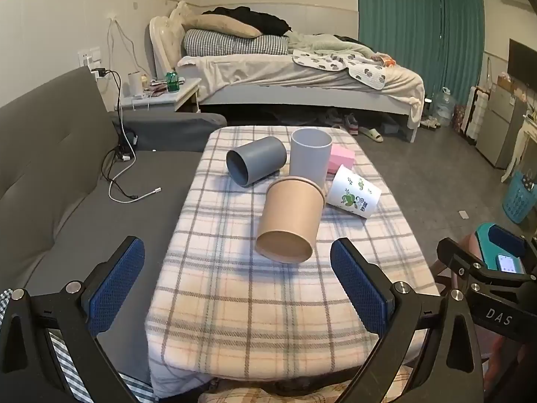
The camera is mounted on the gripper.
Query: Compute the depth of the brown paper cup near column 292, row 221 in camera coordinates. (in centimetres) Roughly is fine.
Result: 25
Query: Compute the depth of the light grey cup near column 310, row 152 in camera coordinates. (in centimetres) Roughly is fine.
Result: 34
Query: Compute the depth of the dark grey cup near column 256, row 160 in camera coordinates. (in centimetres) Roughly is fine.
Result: 40
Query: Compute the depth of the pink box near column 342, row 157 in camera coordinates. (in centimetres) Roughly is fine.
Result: 41
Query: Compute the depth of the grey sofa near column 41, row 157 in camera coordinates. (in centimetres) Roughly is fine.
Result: 54
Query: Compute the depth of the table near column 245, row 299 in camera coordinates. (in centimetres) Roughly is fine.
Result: 25
